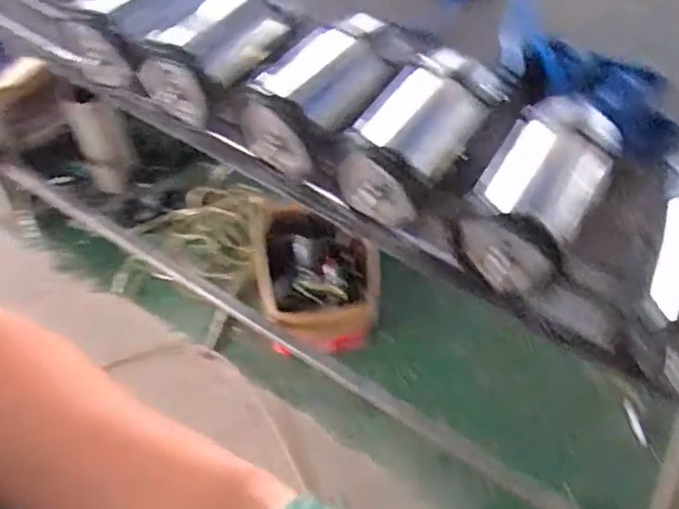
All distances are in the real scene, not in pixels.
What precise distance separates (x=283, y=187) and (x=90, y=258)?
1057 millimetres

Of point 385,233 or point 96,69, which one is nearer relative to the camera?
point 385,233

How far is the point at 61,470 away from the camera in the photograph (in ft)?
1.175

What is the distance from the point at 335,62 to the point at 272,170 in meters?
0.172

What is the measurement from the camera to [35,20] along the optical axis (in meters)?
1.112

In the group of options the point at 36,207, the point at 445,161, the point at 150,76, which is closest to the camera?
the point at 445,161

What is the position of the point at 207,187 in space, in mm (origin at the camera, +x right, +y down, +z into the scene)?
(-388, -196, 1805)

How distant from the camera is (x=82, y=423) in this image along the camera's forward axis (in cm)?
36.7

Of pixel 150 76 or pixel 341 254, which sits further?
pixel 341 254

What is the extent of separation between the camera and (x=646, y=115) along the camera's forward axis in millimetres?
922

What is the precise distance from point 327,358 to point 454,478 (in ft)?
1.357

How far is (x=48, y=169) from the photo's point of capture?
6.154ft

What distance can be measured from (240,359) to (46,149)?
897 mm

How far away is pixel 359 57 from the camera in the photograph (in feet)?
2.779

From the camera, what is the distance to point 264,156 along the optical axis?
818 millimetres

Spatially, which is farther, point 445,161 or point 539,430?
point 539,430

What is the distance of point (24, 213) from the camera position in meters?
1.785

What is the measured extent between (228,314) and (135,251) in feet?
1.053

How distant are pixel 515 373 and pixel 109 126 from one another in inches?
51.44

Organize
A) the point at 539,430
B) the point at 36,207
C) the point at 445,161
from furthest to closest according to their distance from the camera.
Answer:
the point at 36,207
the point at 539,430
the point at 445,161

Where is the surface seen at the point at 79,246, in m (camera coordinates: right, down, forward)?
(-0.740, -0.023, 1.750)

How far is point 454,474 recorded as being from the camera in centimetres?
137.3

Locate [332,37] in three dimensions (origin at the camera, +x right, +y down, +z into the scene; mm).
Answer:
(-9, -308, 868)
